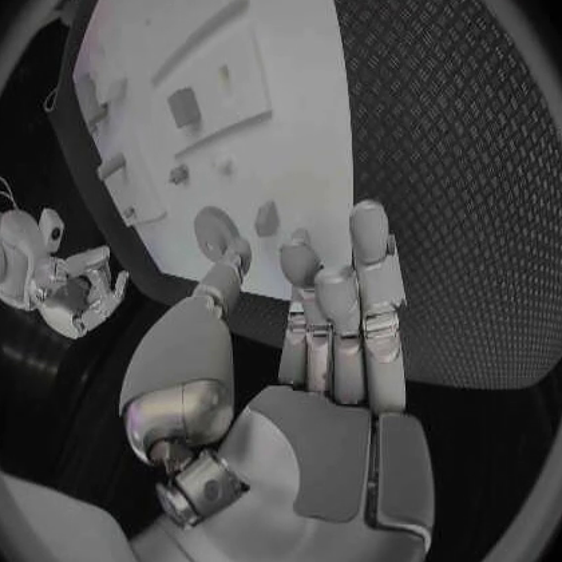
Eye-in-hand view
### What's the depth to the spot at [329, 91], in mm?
Roughly 91 mm from the viewpoint.

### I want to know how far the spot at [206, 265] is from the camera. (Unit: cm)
Looks like 25.5 cm.

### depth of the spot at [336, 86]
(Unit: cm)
Roughly 8.8 cm from the viewpoint.

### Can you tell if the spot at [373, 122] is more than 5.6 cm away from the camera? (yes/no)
yes

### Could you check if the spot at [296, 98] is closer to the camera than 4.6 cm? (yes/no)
no

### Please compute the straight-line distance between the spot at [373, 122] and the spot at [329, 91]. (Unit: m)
It comes to 0.037 m.

